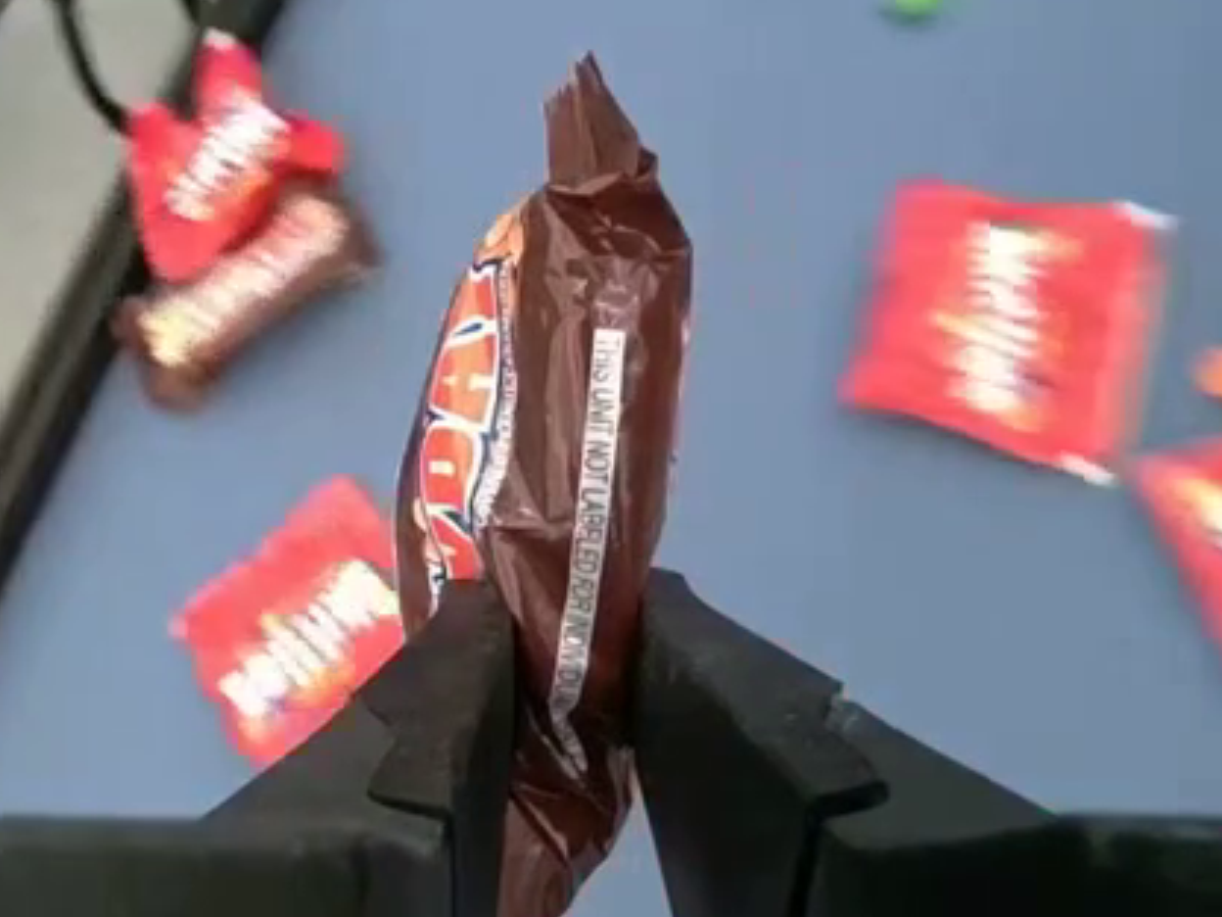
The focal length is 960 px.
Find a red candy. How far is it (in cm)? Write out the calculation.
Pixel: (1017, 283)
Edges: (879, 279), (1143, 351)
Span in pixels = √((1143 − 879)² + (351 − 279)²) = 274 px
Real span ≈ 7.7 cm
Distance from the camera = focal length × real span / span in pixels = 960 × 7.7 / 274 = 27.0 cm
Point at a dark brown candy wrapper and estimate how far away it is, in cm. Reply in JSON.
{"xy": [536, 465], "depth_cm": 9.7}
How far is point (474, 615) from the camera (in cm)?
9.2
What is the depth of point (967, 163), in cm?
30.3
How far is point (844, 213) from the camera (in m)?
0.31
